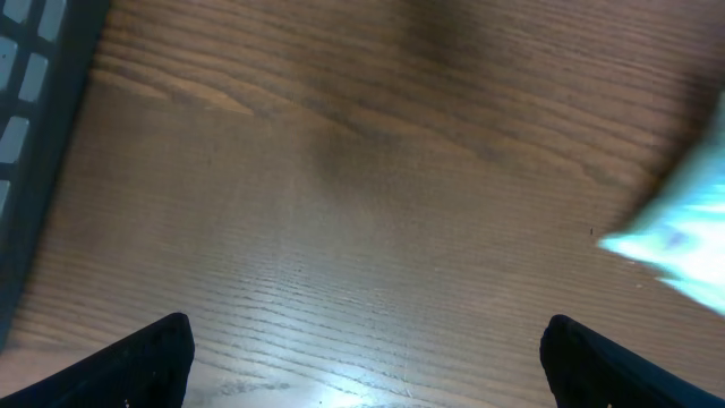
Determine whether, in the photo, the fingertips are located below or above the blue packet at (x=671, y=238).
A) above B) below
B
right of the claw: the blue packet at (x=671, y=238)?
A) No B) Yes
B
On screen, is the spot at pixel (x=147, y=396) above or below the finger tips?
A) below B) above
A
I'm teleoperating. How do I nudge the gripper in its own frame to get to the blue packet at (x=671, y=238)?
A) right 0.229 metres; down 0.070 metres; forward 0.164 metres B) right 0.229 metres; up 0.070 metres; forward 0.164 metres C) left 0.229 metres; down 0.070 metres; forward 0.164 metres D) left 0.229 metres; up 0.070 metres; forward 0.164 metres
A
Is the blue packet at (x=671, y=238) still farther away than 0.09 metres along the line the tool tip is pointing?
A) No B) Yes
B
